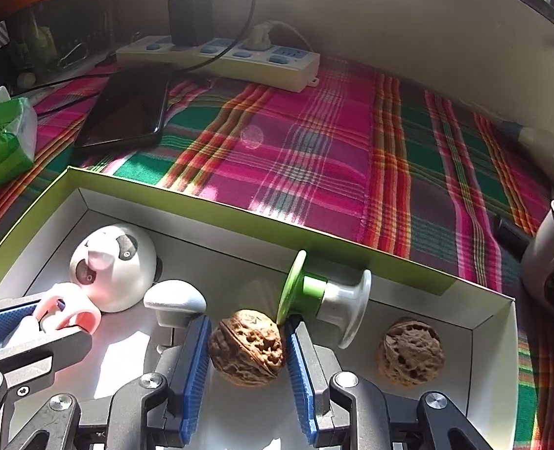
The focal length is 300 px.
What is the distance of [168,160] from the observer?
195 mm

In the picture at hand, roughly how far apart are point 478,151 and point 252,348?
0.307 meters

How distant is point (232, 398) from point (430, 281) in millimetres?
96

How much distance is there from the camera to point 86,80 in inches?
12.03

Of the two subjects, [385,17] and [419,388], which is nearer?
[419,388]

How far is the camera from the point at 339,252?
122 millimetres

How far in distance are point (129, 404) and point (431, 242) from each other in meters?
0.178

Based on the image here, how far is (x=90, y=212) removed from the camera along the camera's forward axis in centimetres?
15.9

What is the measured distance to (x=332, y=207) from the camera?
18.0cm

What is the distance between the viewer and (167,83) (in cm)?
26.0

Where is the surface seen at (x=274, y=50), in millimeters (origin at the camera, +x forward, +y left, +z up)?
(299, -1, 197)

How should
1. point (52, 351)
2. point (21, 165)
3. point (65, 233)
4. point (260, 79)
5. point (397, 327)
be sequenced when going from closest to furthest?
point (52, 351) < point (397, 327) < point (65, 233) < point (21, 165) < point (260, 79)

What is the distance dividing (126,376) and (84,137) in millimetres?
188

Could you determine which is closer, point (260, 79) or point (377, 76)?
point (260, 79)

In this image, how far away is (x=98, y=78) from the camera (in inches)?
12.05

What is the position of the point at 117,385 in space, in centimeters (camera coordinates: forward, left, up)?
(10.1, 6.6, -6.7)

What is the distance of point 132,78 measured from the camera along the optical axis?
0.894ft

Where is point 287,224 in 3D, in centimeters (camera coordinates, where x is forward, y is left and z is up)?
(12.2, -0.4, 0.0)

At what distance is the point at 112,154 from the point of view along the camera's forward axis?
198 mm

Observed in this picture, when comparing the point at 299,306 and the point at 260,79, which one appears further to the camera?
the point at 260,79

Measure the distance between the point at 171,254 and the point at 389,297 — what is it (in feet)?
0.359

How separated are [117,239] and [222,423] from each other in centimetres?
9.2

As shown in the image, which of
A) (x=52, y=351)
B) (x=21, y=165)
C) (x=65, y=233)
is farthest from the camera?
(x=21, y=165)
